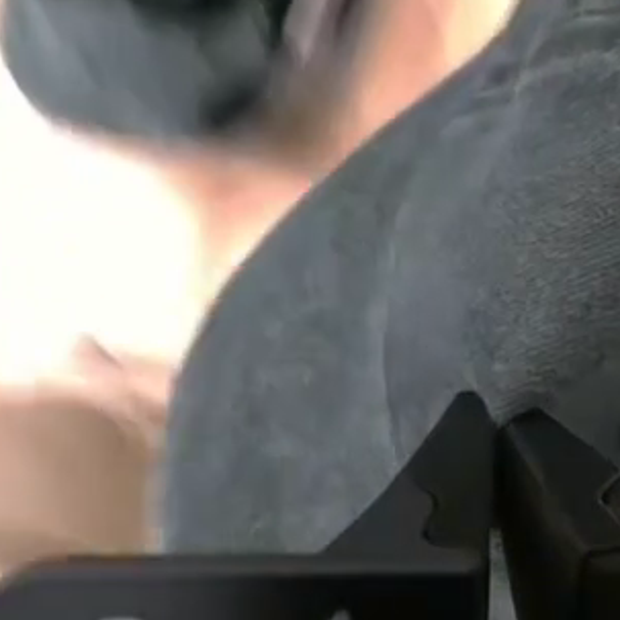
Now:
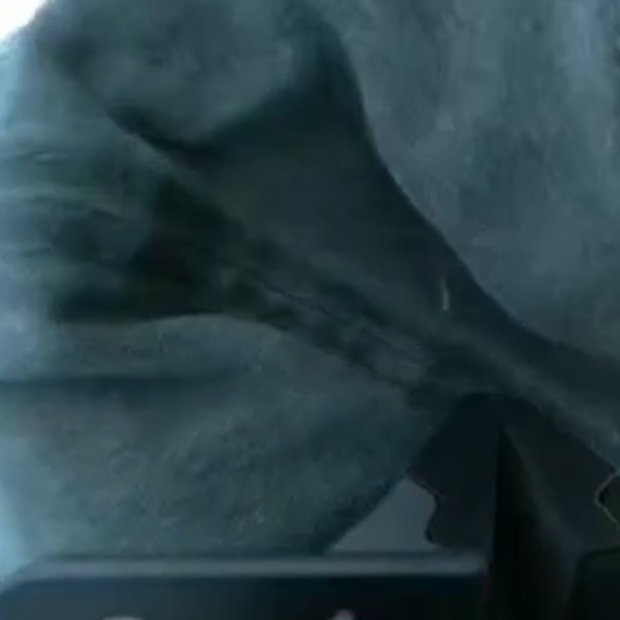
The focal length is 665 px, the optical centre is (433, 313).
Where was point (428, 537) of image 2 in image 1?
on the gripper
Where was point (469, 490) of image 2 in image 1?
on the gripper
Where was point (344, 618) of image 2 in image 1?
on the gripper
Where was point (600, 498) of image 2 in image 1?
on the gripper
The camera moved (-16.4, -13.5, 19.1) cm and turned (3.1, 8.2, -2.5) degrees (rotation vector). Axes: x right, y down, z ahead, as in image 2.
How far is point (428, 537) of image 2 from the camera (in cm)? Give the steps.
Same point in image 1: it moves with the camera, so can't triangulate
Depth ≈ 6.1 cm
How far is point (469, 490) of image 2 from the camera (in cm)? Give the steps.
Same point in image 1: it moves with the camera, so can't triangulate
Depth ≈ 7.1 cm
